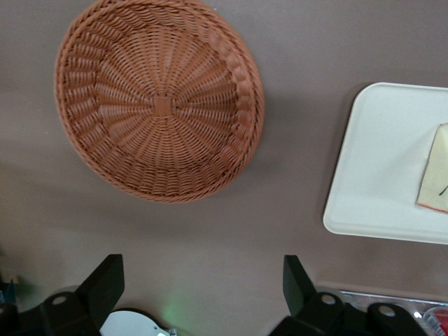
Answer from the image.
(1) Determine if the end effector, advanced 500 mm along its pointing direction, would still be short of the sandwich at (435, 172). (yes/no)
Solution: No
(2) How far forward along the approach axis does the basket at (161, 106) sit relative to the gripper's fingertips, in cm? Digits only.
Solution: 27.2
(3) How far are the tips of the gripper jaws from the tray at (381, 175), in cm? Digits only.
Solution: 39.8
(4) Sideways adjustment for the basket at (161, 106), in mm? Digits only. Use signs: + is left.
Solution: +85
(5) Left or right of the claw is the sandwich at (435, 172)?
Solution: right
